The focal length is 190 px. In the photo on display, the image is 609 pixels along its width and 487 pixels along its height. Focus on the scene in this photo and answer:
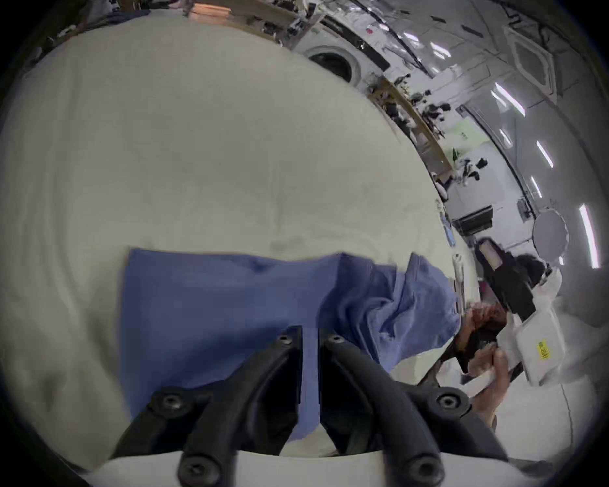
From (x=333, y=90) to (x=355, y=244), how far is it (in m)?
0.51

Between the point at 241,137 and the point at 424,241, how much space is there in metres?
0.43

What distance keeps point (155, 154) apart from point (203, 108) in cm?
8.8

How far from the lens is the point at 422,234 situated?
1.302ft

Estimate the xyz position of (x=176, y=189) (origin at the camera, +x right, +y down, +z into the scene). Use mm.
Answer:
(-98, -41, 117)

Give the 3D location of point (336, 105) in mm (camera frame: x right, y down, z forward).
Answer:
(79, -345, 378)

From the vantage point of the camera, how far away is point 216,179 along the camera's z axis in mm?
140

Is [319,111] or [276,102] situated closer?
[276,102]

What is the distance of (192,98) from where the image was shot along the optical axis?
14.8 cm

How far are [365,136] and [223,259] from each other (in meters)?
0.44

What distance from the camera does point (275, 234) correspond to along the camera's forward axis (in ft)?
0.51

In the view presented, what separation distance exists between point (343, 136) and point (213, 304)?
13.65 inches

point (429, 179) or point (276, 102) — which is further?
point (429, 179)

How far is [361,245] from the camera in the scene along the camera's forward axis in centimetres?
22.3

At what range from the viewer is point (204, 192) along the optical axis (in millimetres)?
131

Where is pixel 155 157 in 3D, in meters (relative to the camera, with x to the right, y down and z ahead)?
(-0.124, -0.072, 0.111)

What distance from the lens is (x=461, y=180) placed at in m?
2.75

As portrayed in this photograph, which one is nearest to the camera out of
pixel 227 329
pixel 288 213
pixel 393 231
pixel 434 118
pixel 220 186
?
pixel 227 329

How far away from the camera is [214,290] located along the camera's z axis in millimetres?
111

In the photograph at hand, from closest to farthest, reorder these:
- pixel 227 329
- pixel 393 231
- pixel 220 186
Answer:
pixel 227 329, pixel 220 186, pixel 393 231

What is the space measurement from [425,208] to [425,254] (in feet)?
0.71

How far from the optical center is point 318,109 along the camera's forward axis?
0.996 feet

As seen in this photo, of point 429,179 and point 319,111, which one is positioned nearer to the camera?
point 319,111
